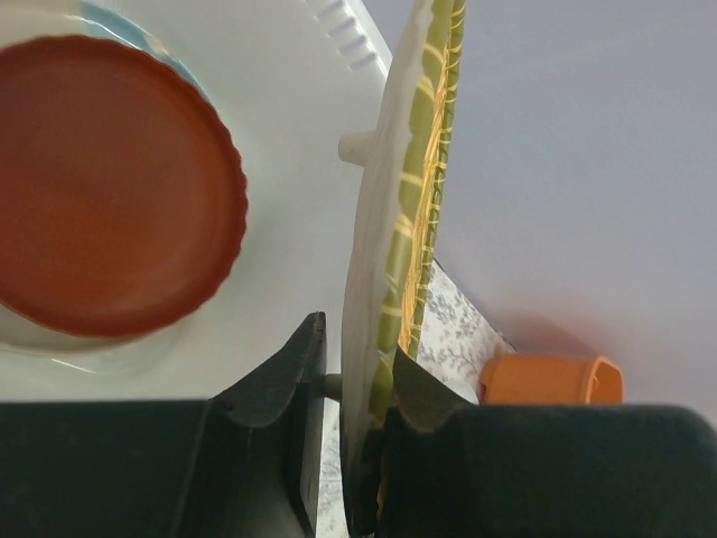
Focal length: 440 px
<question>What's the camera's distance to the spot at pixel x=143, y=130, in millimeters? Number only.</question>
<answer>279</answer>
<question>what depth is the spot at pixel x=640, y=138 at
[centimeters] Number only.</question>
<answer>32.3</answer>
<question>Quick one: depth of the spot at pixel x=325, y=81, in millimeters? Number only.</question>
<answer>284</answer>
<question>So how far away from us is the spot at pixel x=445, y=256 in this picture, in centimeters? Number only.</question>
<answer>60.6</answer>
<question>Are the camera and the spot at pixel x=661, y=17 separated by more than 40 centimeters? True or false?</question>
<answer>False.</answer>
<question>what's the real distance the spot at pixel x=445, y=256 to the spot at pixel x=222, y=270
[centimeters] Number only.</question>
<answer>37.3</answer>
